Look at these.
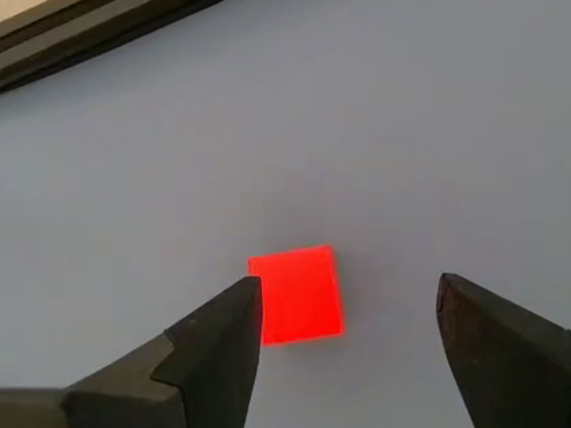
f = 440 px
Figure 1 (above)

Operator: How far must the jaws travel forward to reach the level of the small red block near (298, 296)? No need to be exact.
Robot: Roughly 4cm.
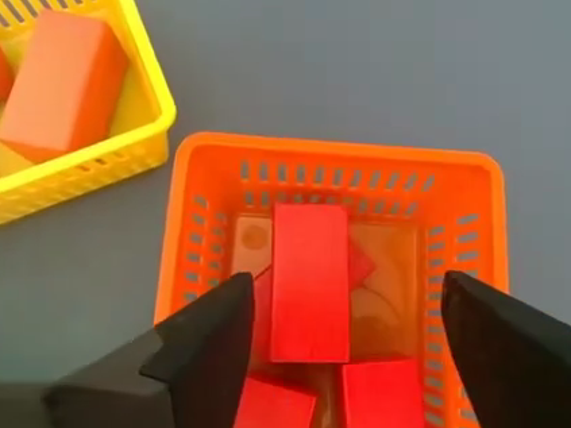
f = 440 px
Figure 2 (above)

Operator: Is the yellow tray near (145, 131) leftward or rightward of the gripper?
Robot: Left.
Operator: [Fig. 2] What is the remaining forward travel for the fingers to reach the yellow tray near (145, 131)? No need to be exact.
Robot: Roughly 6cm.
